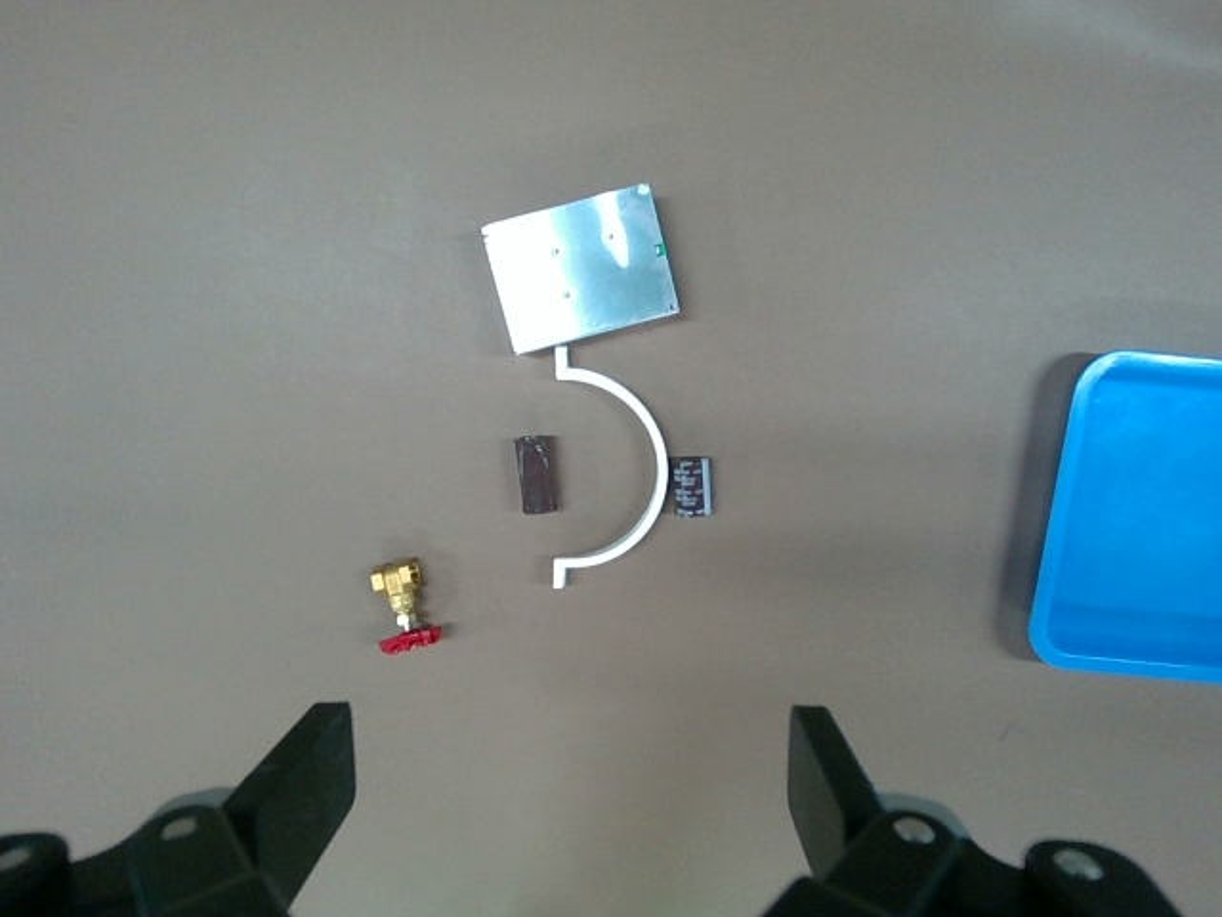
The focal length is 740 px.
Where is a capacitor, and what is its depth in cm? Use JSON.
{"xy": [692, 486], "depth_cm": 60.1}
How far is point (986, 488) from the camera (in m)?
0.619
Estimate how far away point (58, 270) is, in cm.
59.9
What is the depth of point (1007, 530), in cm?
62.4
